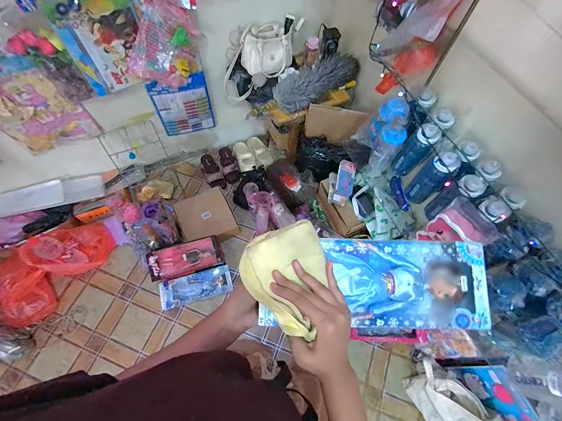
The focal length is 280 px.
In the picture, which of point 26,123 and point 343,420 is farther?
point 26,123

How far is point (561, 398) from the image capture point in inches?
23.86

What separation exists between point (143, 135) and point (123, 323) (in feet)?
2.904

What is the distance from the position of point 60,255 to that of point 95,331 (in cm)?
37.7

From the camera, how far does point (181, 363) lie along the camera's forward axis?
1.086 feet

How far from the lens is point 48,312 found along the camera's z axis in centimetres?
131.4

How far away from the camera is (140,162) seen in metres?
1.501

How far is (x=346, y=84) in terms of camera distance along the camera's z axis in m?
1.252

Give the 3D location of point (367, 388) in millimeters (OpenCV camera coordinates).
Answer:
(370, 761, 1212)

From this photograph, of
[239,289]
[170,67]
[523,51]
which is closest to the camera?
[239,289]

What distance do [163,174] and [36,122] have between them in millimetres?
599

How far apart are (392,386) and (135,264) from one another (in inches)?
52.57

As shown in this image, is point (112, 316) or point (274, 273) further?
point (112, 316)

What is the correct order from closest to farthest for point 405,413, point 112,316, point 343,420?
point 343,420 → point 405,413 → point 112,316

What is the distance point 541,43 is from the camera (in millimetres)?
666

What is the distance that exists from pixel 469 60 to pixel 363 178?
1.786ft

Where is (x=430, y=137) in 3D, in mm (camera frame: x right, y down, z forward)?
(446, -219, 844)

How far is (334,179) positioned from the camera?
4.232 feet

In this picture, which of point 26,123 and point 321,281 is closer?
point 321,281

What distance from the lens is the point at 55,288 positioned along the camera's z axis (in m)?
1.324

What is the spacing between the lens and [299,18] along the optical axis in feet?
3.890

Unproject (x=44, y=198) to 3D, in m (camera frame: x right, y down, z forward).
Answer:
(-1.253, -0.064, 1.500)

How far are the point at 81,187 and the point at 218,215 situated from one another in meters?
0.751
